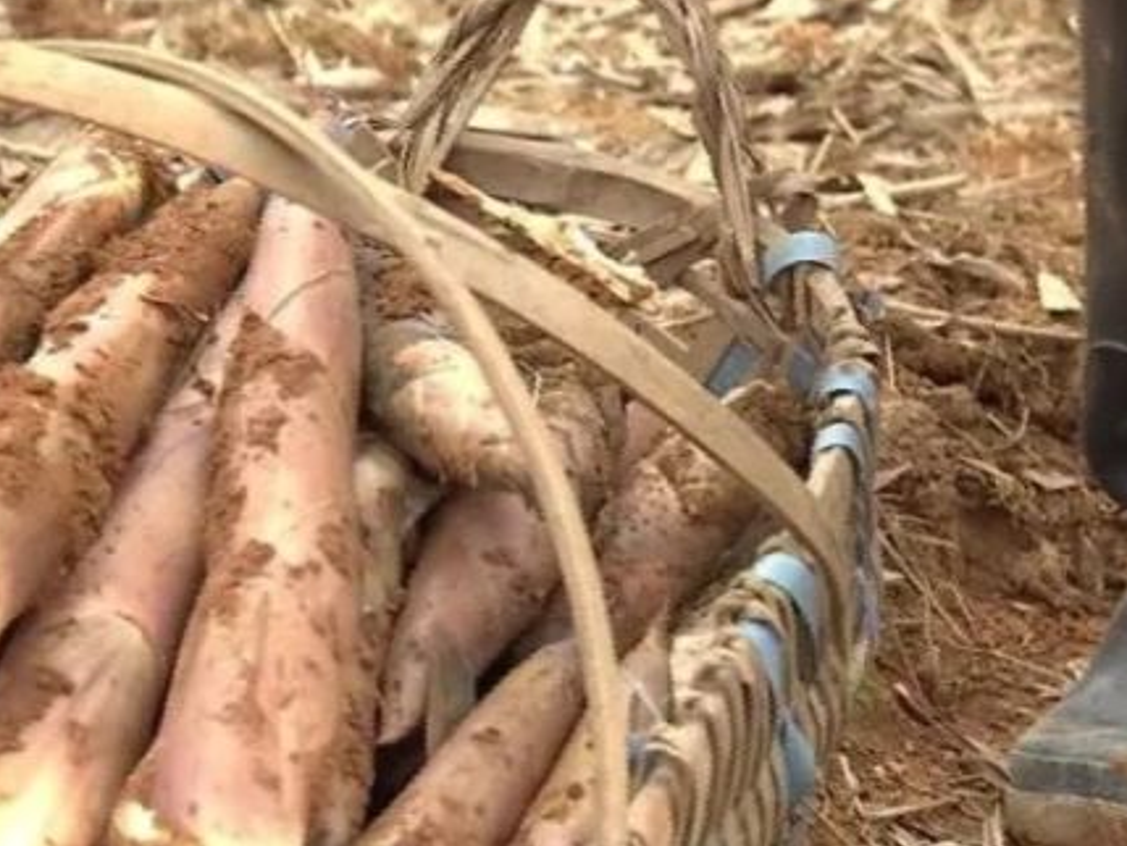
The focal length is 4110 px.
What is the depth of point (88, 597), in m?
1.314
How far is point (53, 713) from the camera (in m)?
1.273
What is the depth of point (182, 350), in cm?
142.5
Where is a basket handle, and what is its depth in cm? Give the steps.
Location: (505, 30)
Opposite edges: (453, 22), (757, 156)
Apparent span = sqrt((757 - 453)**2 + (156 - 22)**2) = 332 px
Real span ~ 12.0 cm
Depth = focal length * real span / apparent span = 4110 * 12.0 / 332 = 148.6 cm
